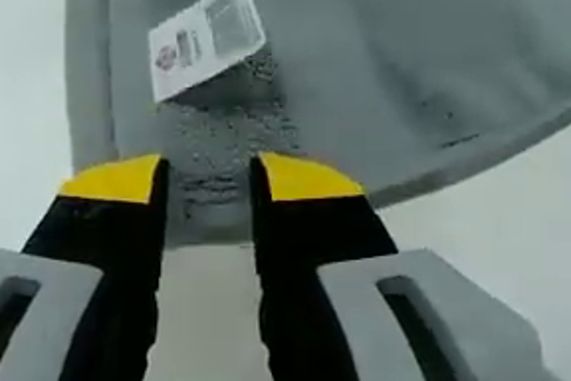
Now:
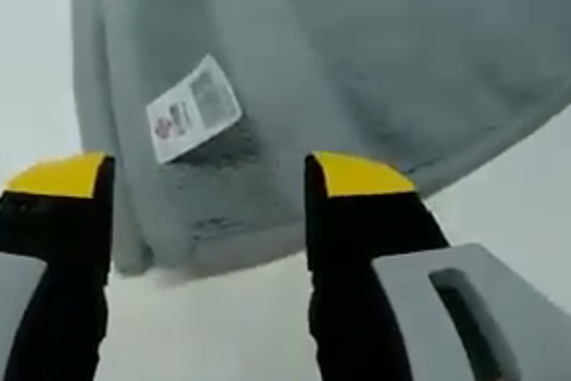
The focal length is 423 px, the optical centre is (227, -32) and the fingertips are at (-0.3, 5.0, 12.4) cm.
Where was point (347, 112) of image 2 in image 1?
[378, 70]
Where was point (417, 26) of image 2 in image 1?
out of view
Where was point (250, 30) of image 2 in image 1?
out of view
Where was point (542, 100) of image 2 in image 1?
out of view
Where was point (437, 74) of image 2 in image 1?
[473, 45]
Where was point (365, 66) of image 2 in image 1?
[399, 25]
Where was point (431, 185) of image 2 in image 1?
[474, 163]
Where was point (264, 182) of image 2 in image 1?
[284, 137]
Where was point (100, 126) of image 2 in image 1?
[92, 51]
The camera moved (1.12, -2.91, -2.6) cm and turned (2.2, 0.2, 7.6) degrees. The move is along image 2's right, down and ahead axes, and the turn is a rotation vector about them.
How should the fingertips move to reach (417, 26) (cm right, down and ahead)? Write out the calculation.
In image 1: out of view, so can't triangulate
Estimated depth ≈ 22.6 cm
Right of the camera ≈ 11.0 cm
Down from the camera ≈ 3.4 cm
Offset = (right, down, depth) - fingertips = (11.0, 3.4, 22.6) - (-0.3, 5.0, 12.4) = (11.3, -1.6, 10.2) cm
Is that point where the fingertips would close? no
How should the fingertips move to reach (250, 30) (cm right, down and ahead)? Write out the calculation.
In image 1: out of view, so can't triangulate
Estimated depth ≈ 23.5 cm
Right of the camera = (x - centre x) × depth / focal length = (250 - 227) × 23.5 / 423 = 1.3 cm
Down from the camera = (y - centre y) × depth / focal length = (30 - (-32)) × 23.5 / 423 = 3.4 cm
Offset = (right, down, depth) - fingertips = (1.3, 3.4, 23.5) - (-0.3, 5.0, 12.4) = (1.6, -1.6, 11.1) cm
Is that point where the fingertips would close? no
